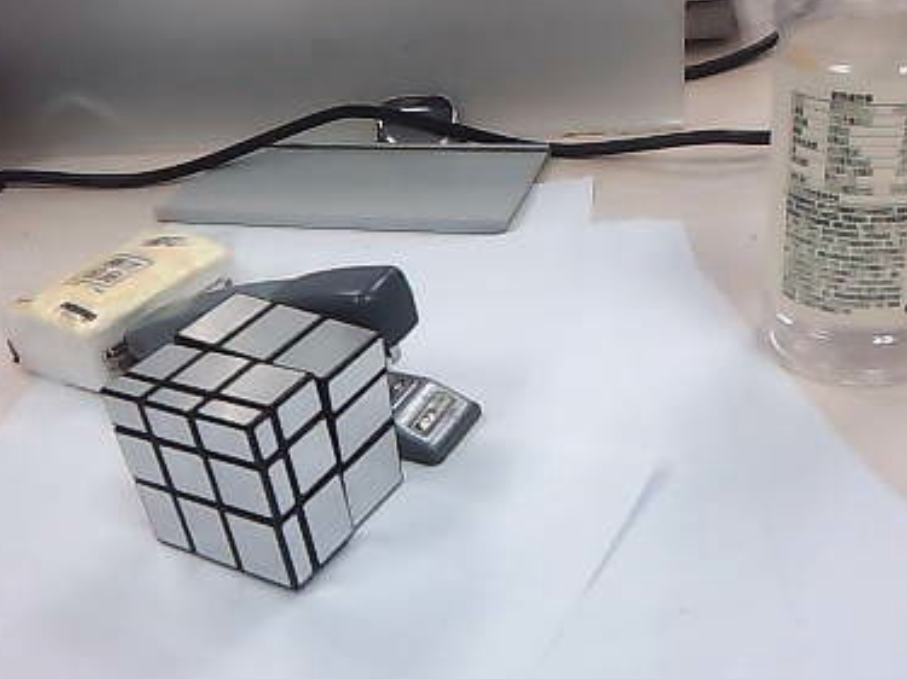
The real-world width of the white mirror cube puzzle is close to 0.088 m.
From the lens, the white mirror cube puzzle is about 0.284 m away.
